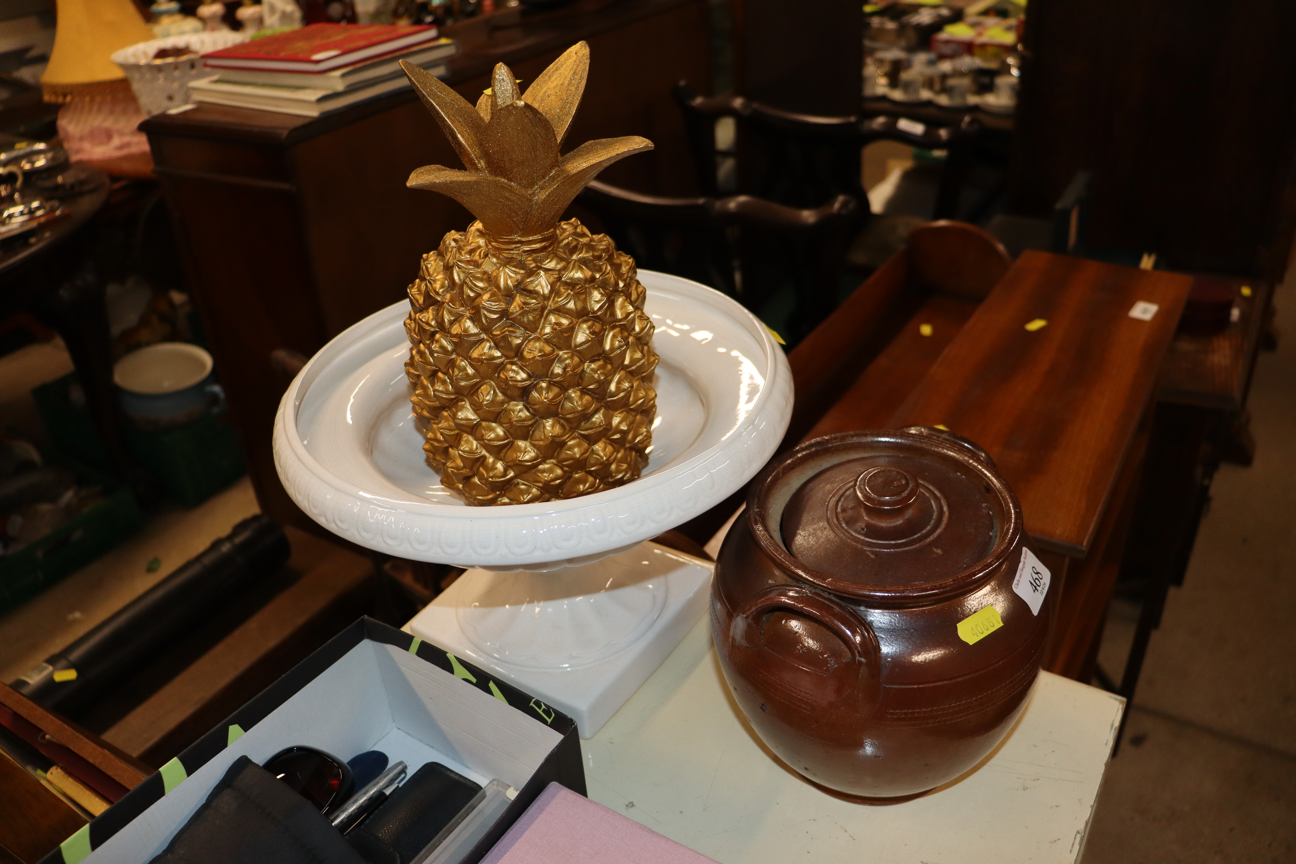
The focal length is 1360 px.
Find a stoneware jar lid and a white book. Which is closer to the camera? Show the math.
Stoneware jar lid: pixel (888, 514), depth ≈ 89.3 cm
White book: pixel (293, 95), depth ≈ 163.1 cm
Compare the depths: 89.3 < 163.1
Closer to the camera: stoneware jar lid
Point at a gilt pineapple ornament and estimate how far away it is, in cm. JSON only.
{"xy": [529, 306], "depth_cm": 88.9}
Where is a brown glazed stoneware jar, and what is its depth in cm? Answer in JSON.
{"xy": [880, 610], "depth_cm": 85.6}
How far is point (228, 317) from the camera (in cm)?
181.8
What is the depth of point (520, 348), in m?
0.895
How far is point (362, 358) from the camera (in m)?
1.039
